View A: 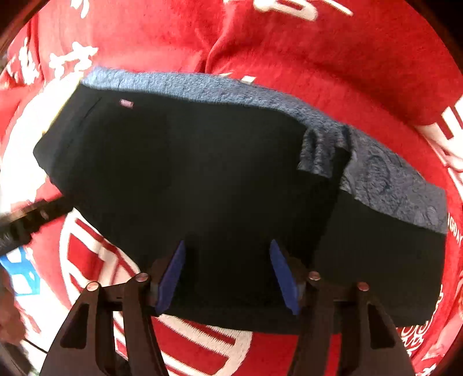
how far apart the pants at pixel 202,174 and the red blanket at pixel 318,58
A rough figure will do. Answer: 8 inches.
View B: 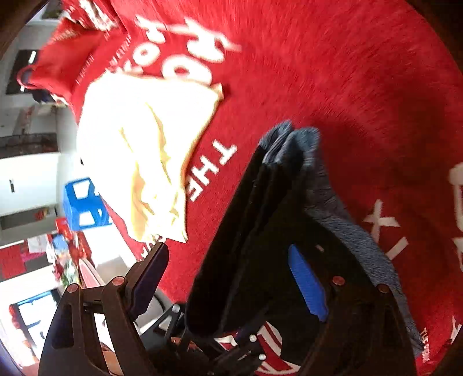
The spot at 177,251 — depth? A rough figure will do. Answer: 11 inches.
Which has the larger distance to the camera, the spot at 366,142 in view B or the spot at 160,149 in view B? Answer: The spot at 160,149 in view B.
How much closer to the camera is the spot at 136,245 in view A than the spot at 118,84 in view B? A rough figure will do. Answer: 6 inches.
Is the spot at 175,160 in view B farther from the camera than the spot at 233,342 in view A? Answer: Yes.
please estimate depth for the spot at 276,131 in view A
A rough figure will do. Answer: 5 inches.
